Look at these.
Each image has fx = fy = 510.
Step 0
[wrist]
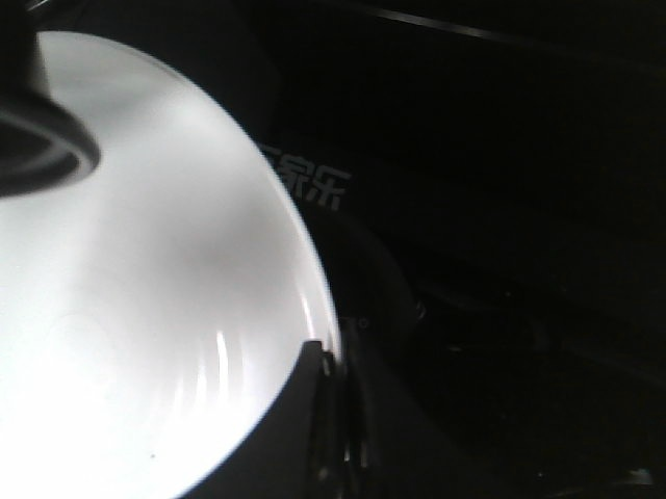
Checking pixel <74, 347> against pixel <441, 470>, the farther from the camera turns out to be pixel <74, 347>.
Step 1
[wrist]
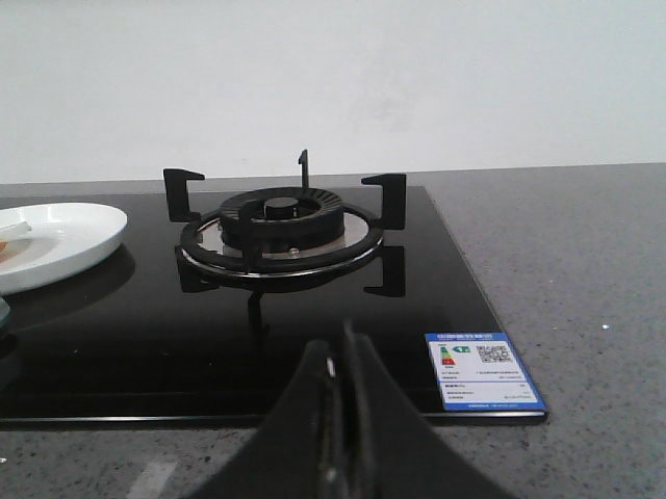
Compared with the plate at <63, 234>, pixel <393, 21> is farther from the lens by 177 mm.
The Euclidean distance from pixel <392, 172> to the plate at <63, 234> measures 423 mm.
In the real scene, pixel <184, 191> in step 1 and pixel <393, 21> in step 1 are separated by 366 mm, point to point.
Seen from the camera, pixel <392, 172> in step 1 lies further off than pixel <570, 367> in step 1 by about 439 mm.
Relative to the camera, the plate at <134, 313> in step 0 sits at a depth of 153 mm.
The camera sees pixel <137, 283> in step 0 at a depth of 153 mm.
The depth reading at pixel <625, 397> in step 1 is 256 mm.
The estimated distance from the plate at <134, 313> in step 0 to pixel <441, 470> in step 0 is 113 mm.
